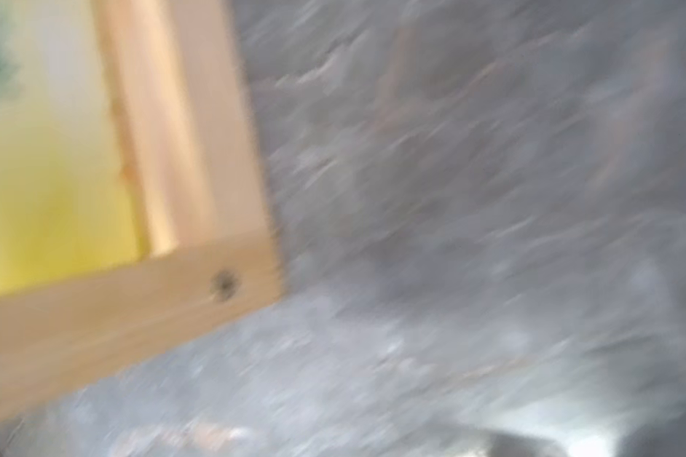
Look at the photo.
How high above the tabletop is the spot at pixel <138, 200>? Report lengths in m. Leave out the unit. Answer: 0.029
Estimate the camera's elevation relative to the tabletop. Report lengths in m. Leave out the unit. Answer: 0.100
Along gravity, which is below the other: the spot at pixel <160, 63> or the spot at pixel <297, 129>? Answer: spot at pixel <297, 129>
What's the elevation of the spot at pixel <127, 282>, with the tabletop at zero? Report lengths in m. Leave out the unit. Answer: 0.044
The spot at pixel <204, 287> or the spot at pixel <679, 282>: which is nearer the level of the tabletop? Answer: spot at pixel <679, 282>
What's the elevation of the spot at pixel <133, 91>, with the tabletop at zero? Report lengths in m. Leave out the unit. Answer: 0.025
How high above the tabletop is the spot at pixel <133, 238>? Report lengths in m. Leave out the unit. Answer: 0.033
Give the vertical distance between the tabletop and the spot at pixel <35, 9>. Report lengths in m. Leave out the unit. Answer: 0.042
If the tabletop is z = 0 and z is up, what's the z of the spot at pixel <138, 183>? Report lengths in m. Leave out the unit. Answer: 0.028
